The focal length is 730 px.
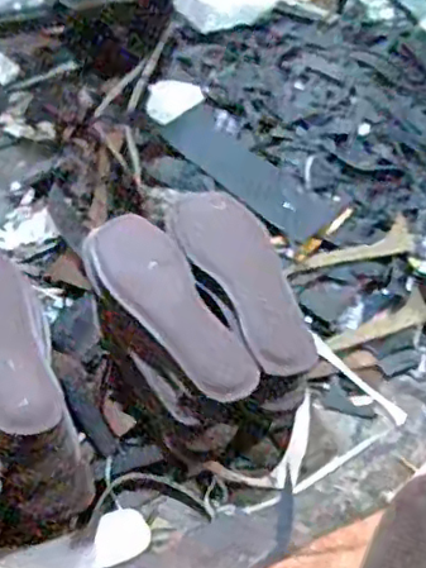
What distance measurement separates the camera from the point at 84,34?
41.78 inches

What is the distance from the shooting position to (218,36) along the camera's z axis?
1.081 meters

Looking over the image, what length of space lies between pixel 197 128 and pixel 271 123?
95mm

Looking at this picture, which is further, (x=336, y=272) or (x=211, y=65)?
(x=211, y=65)

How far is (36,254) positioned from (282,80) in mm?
420

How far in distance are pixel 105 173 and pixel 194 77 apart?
199 mm

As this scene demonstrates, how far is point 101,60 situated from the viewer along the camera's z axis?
1.061m

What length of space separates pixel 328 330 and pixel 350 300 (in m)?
0.047

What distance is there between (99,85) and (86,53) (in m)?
0.050

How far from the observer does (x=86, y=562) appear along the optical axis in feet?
2.086

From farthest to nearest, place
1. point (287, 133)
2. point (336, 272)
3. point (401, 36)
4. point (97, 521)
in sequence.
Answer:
point (401, 36), point (287, 133), point (336, 272), point (97, 521)

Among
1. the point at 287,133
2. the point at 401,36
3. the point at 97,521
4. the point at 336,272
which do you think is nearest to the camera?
the point at 97,521

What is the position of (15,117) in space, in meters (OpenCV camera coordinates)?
(-0.273, -0.230, 1.026)

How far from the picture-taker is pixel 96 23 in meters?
1.065

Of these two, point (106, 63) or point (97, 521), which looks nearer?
point (97, 521)

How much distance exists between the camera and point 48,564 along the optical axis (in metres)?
0.636

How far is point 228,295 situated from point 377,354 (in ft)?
0.646

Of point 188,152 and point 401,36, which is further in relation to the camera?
point 401,36

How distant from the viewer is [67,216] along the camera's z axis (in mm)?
892

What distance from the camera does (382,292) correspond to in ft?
2.814

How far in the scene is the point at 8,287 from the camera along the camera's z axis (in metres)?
0.667

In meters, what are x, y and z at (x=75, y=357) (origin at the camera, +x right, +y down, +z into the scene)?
(-0.150, 0.080, 0.784)

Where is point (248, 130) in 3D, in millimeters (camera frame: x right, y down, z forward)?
(44, -195, 968)
